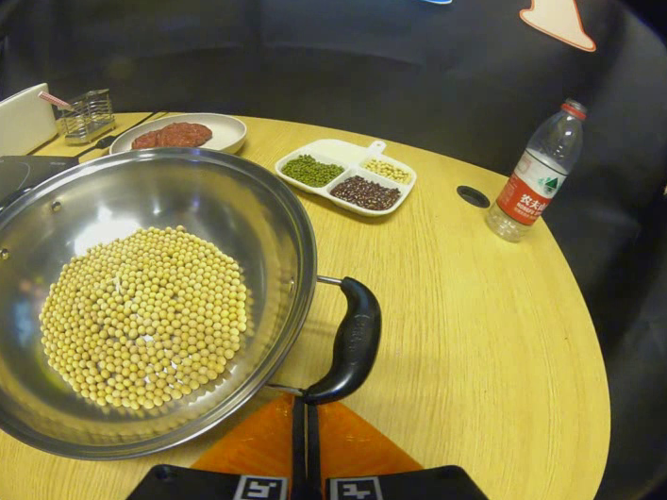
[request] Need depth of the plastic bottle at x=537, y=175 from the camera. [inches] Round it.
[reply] 12 in.
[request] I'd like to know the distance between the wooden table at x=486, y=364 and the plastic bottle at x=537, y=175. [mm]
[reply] 250 mm.
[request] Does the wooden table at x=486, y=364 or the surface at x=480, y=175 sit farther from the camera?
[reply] The surface at x=480, y=175.
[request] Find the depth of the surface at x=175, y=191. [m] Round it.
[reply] 0.25 m.
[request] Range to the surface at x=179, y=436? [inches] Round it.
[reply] 3 in.
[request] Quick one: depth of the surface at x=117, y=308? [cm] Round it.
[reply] 18 cm.
